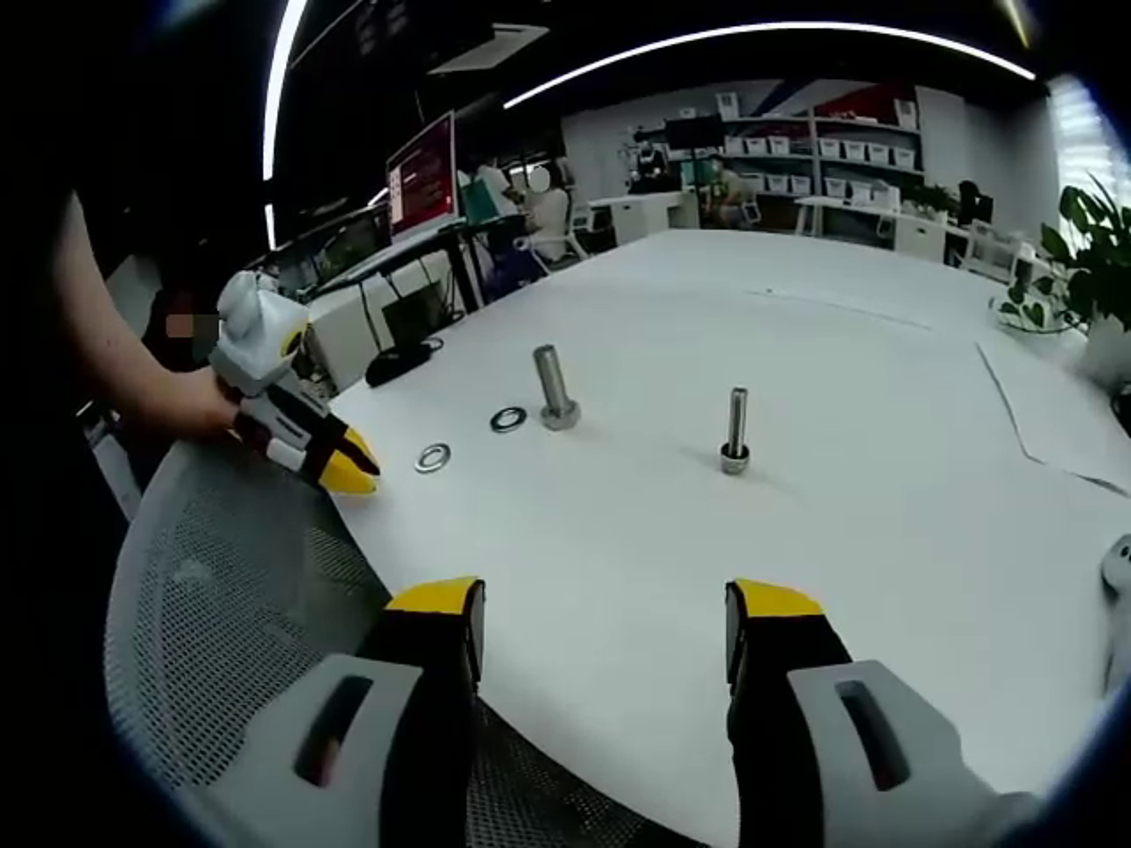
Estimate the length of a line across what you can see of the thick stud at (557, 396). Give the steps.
Physical size ≈ 6.9 cm
Opposite edges: (550, 345), (562, 428)
Size in the image = √((562 - 550)² + (428 - 345)²) = 84 px
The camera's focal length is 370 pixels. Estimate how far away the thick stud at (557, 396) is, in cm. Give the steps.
Distance from the camera = focal length · physical size / size in the image = 370 · 6.9 / 84 = 30.4 cm
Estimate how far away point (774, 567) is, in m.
0.17
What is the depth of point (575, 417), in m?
0.32
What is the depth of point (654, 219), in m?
3.27
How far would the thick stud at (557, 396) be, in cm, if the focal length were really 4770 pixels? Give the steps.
Distance from the camera = focal length · physical size / size in the image = 4770 · 6.9 / 84 = 391.8 cm
